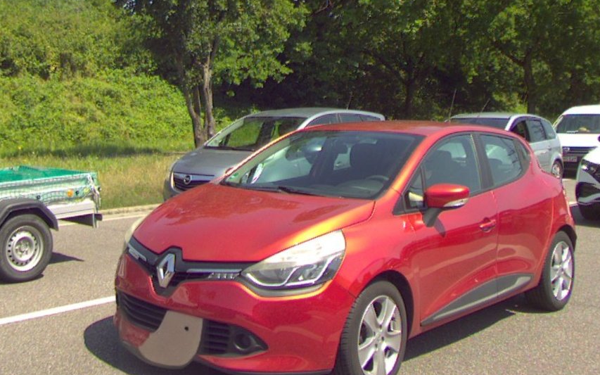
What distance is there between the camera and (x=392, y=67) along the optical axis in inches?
1569

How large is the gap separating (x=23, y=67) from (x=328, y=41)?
13.1 meters

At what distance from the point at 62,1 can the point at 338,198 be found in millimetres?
28304

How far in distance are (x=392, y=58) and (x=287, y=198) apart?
3874 centimetres

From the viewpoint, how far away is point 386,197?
168 inches

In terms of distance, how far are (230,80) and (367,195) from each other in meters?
22.6

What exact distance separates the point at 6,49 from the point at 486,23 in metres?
17.5

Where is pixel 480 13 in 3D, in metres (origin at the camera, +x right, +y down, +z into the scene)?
(6.60, -6.31, 27.63)

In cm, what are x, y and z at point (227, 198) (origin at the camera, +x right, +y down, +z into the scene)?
(-46, 7, 442)

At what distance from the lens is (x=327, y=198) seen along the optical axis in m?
4.26

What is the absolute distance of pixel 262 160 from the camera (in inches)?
212

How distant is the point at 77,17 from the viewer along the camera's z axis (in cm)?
2664

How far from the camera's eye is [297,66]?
30594 mm

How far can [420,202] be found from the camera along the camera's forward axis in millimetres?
4536

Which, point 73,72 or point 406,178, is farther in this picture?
point 73,72

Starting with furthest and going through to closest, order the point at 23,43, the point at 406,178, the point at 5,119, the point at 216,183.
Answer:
1. the point at 23,43
2. the point at 5,119
3. the point at 216,183
4. the point at 406,178

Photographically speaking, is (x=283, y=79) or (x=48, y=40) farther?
(x=283, y=79)

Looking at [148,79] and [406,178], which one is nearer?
[406,178]

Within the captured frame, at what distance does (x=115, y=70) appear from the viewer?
26.7 metres

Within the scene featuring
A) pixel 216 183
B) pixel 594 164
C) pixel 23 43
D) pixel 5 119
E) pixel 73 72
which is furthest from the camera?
pixel 73 72

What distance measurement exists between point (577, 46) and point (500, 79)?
64.5ft

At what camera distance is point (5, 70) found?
75.5 feet

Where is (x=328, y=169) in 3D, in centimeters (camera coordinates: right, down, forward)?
(21, -15, 608)
